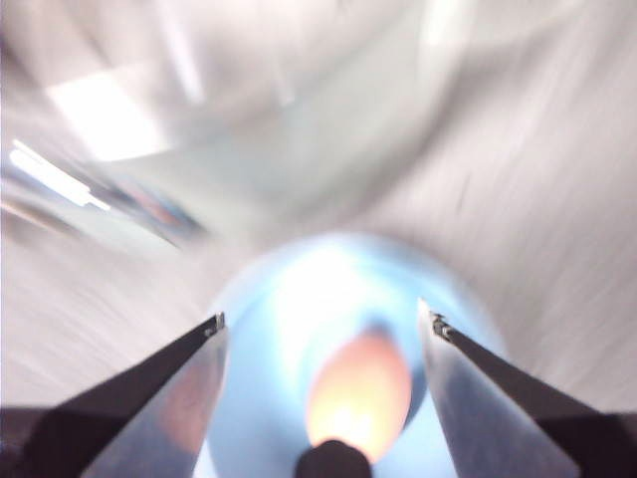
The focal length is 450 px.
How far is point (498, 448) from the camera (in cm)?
8.9
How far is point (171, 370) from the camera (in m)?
0.09
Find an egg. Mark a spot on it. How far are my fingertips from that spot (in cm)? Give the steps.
Where the fingertips would meet: at (325, 324), depth ≈ 13.4 cm
Egg: at (358, 393), depth ≈ 17.7 cm
Ahead = object depth − fingertip depth = 17.7 − 13.4 = 4.3 cm
Right of the fingertips ≈ 1.3 cm
Down from the fingertips ≈ 3.6 cm
Straight-line distance = √(ahead² + right² + down²) = √(4.3² + 1.3² + 3.6²) = 5.8 cm
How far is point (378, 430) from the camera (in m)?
0.18
